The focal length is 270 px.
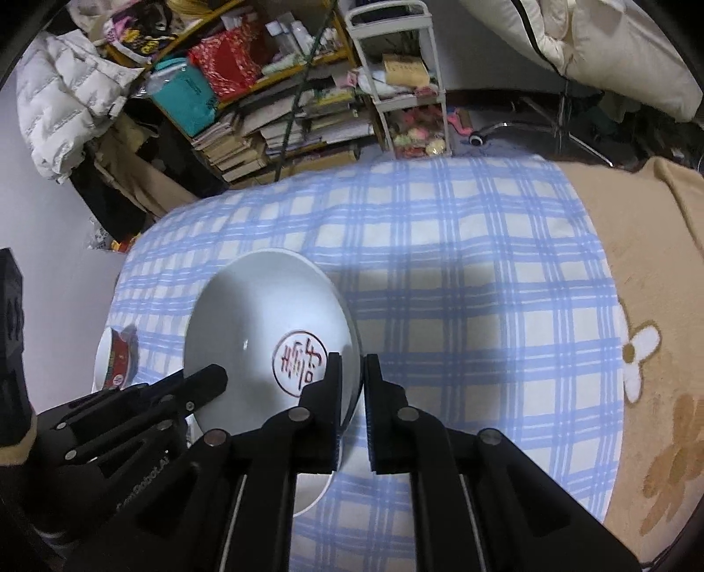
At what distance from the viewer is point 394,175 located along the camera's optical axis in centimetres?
30.8

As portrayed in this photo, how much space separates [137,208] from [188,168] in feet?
0.933

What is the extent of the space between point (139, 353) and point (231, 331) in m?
0.323

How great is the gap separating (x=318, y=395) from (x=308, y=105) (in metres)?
0.947

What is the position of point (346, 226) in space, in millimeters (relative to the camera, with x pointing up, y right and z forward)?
(71, -6, 290)

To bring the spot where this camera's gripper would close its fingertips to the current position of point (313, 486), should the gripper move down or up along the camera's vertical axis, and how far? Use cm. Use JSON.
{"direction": "down", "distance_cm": 9.1}

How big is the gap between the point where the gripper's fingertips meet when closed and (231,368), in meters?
0.080

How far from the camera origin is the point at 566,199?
0.724ft

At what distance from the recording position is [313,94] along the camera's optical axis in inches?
28.97

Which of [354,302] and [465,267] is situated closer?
[465,267]

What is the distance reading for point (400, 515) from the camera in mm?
166

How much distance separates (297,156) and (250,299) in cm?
100.9

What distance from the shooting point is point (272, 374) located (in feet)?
0.511

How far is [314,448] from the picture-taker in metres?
0.068

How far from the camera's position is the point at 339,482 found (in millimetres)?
194

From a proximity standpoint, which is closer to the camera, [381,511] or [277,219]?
[381,511]

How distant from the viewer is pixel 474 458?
0.062 meters

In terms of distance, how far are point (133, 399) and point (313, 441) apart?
0.387 ft

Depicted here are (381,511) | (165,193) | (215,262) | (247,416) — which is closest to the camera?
(247,416)

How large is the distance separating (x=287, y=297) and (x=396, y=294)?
12.2cm

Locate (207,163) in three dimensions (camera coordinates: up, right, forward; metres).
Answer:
(0.528, -0.594, 0.916)

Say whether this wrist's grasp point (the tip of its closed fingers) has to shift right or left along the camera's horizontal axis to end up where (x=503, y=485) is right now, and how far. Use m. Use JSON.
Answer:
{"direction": "right", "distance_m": 0.036}

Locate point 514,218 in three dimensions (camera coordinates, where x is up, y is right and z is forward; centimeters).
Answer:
(7.3, 16.4, 23.0)

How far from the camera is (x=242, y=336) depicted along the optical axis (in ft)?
0.515

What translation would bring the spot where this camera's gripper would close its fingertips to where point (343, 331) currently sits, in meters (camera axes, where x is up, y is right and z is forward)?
(0.016, -0.005, 0.010)

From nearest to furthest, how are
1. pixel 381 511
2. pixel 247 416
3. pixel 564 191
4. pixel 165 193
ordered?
pixel 247 416, pixel 381 511, pixel 564 191, pixel 165 193

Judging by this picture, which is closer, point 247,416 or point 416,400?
point 247,416
